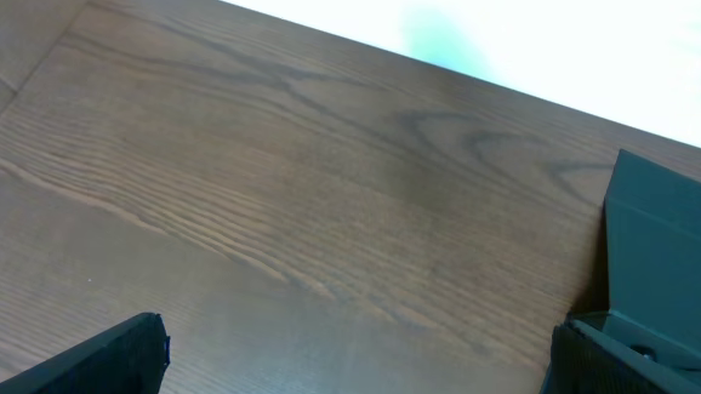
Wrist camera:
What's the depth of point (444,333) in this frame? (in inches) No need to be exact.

The depth is 17 in.

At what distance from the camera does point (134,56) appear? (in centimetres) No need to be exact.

Maybe 57 cm.

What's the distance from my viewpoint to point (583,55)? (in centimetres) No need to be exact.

Estimated at 45 cm.

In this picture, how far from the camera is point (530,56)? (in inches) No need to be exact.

19 in, roughly.

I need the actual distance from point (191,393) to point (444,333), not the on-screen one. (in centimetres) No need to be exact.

They're about 28 cm apart.

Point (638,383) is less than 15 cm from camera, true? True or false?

true

